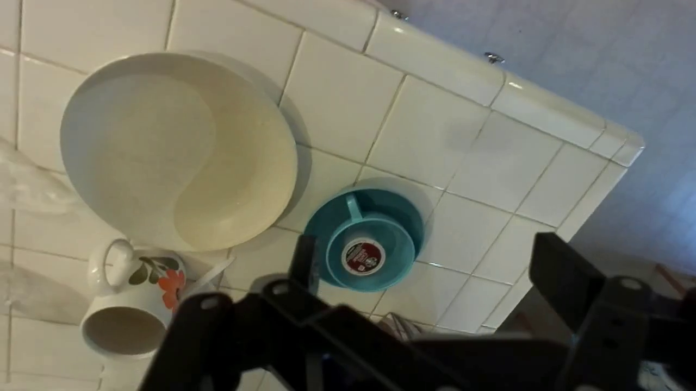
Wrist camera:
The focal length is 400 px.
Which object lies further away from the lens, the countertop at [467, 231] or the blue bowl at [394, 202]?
The countertop is the more distant one.
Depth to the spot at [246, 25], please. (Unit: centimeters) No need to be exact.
Around 36 cm.
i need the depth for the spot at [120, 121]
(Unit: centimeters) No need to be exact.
It's roughly 38 cm from the lens.
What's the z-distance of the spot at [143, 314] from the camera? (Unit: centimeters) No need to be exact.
About 44 cm.
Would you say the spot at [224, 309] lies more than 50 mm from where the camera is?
Yes.
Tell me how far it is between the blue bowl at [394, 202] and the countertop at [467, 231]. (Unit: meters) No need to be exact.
Straight line: 0.14 m.
